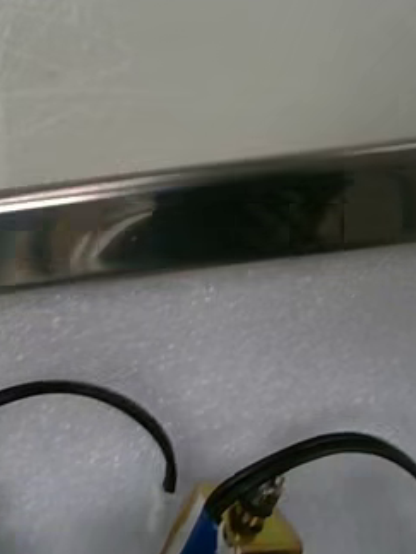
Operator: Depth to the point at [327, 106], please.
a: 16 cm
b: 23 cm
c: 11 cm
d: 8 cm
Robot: c
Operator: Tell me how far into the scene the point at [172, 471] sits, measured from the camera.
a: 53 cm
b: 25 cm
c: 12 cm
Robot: c
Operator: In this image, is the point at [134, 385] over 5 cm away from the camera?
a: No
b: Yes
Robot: b
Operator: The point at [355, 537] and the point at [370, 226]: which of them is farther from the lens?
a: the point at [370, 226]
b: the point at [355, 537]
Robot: b
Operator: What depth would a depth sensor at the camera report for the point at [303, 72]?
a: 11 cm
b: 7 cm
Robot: a
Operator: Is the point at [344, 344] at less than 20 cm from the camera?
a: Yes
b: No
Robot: a
